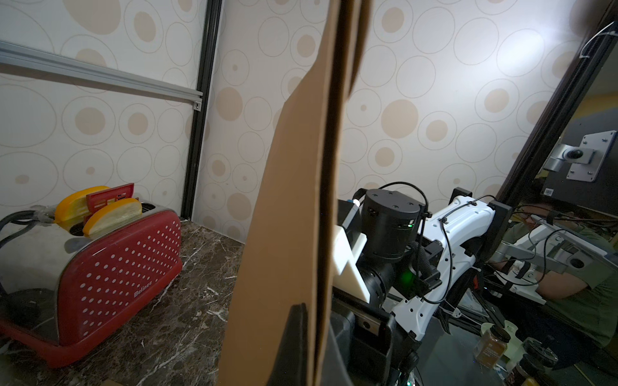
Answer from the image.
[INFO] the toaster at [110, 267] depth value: 37.0 centimeters.
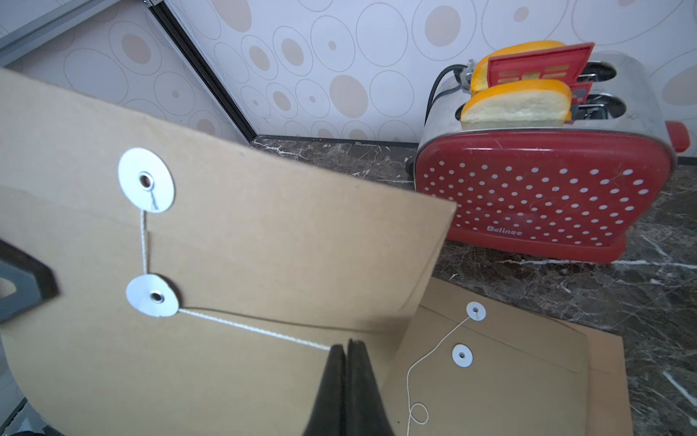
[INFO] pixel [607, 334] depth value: 29.2 centimeters.
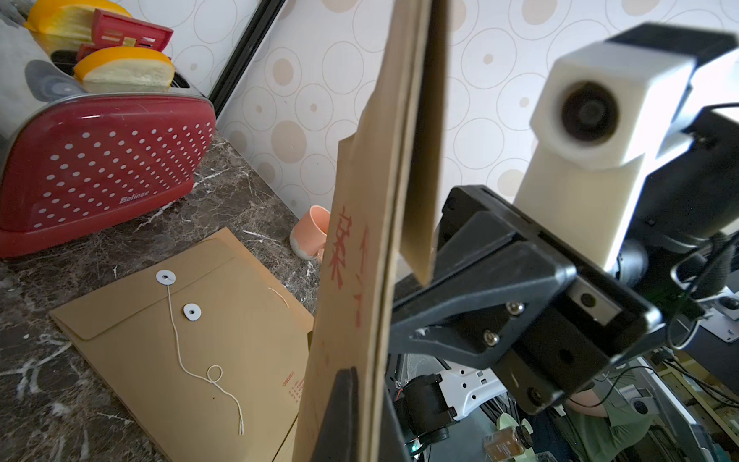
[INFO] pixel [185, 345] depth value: 36.4 centimeters.
